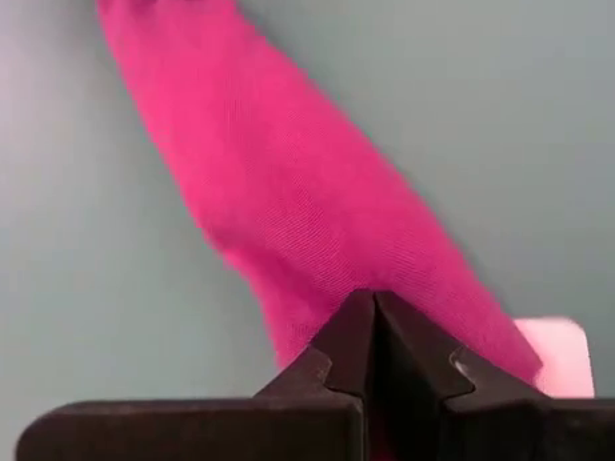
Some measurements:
Measure how much further back the spot at pixel (167,124) is relative to the spot at pixel (191,384).
That's about 2.0 cm.
Seen from the camera, which is farther off, the spot at pixel (412,332) or the spot at pixel (339,241)?
That would be the spot at pixel (339,241).
Estimate depth: the spot at pixel (470,109).
I'd say 13.2 cm.
